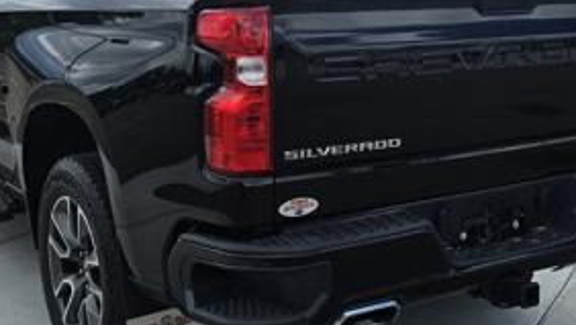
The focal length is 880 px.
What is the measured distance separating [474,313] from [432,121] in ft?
5.32

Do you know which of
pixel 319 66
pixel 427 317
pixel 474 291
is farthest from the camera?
pixel 427 317

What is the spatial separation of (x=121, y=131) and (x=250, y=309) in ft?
2.37

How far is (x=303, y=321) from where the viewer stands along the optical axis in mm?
2492

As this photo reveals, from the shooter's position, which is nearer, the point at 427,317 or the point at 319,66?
the point at 319,66

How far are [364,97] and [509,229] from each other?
800 mm

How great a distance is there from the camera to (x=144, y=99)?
8.85ft

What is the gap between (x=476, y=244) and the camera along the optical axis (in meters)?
2.91

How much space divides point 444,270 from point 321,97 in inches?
26.4

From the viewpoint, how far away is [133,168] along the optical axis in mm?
2774

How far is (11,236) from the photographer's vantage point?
5.16 meters

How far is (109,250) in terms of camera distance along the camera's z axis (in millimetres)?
3006

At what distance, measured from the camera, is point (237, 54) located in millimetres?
2412

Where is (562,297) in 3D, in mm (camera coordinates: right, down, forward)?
(1303, 638, 4273)

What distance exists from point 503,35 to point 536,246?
70 centimetres

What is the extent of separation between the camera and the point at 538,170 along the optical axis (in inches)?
120

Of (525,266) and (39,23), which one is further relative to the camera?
(39,23)

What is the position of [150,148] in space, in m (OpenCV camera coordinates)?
(-0.42, -0.04, 2.70)

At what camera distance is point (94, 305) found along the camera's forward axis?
10.7ft

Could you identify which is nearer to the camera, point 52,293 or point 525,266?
point 525,266

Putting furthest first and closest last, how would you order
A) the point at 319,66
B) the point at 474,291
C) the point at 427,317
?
the point at 427,317 > the point at 474,291 > the point at 319,66

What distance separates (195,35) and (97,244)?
3.04 ft

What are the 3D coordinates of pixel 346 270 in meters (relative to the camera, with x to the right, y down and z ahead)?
(0.16, 0.30, 2.51)
